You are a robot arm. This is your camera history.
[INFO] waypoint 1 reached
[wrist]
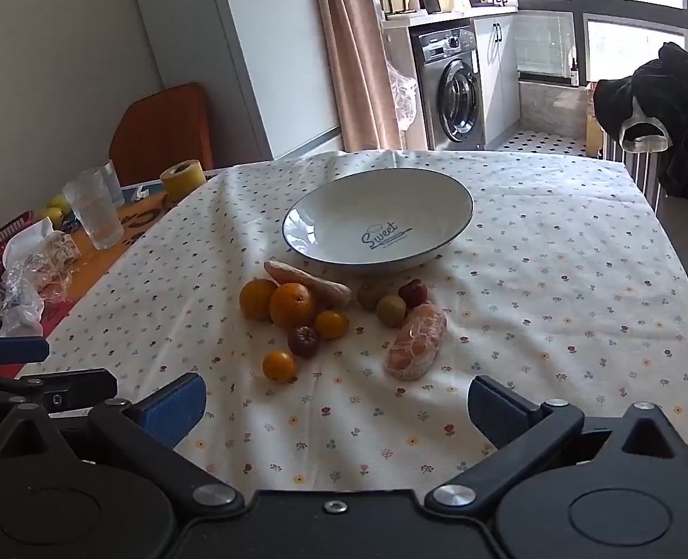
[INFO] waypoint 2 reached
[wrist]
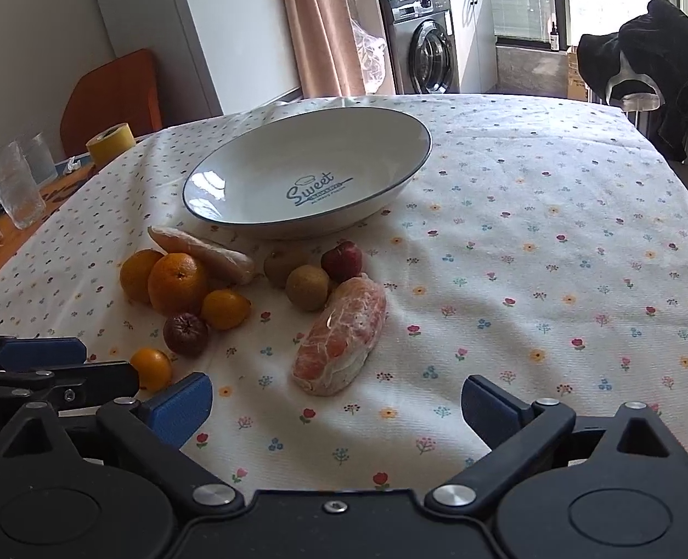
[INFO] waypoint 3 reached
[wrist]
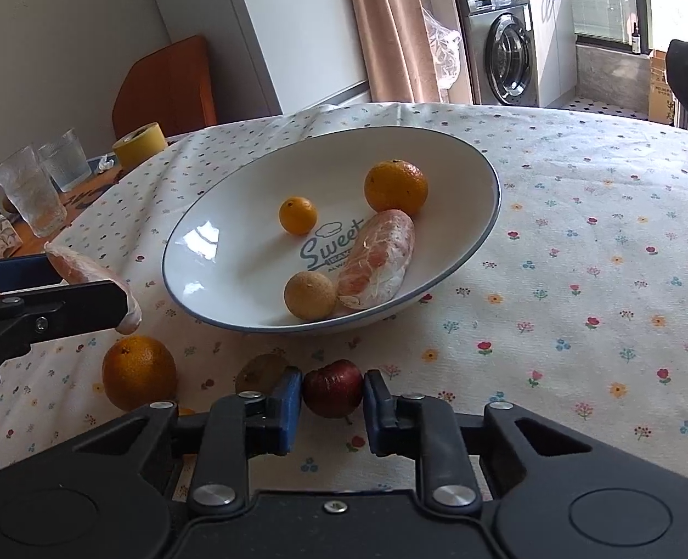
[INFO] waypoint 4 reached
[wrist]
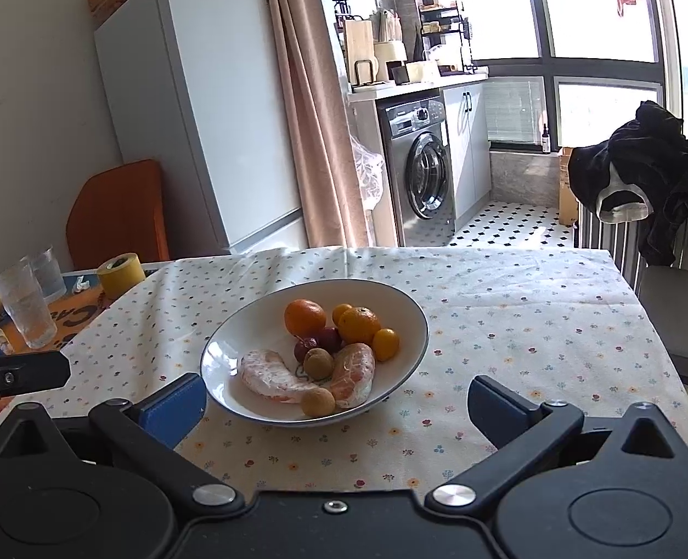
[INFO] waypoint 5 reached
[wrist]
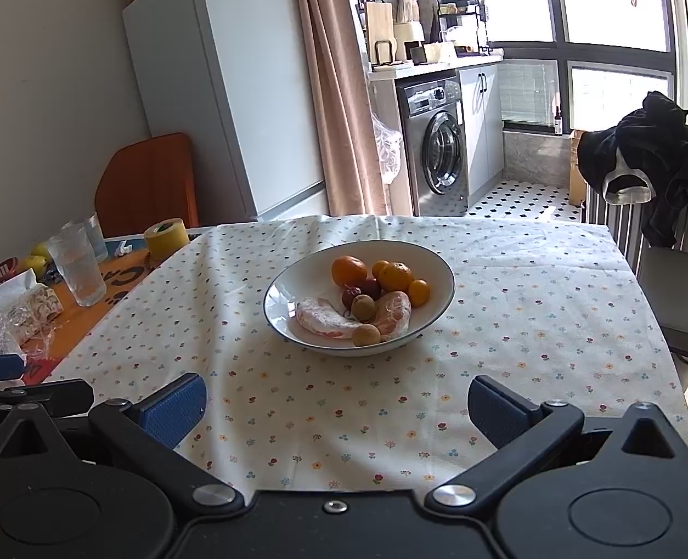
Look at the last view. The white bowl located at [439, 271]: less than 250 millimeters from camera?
no
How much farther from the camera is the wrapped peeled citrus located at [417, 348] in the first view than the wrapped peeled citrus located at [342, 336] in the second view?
100 millimeters
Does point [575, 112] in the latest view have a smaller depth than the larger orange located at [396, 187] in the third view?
no
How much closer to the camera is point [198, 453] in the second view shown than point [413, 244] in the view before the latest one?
1814 millimeters
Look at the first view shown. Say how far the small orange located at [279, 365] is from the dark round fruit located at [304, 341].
roughly 29 millimeters
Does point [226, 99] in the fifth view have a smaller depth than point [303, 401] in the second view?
no
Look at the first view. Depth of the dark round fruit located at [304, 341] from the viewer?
roughly 325 millimeters
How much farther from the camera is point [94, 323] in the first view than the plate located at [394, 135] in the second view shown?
90 millimeters
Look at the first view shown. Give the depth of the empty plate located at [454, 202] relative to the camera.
roughly 438 millimeters
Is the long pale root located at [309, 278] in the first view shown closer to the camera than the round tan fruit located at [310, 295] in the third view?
no
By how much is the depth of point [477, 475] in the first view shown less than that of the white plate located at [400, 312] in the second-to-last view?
325 millimeters
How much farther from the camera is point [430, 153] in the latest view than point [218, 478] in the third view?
1864 millimeters
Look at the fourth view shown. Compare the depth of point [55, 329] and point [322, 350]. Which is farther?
point [55, 329]
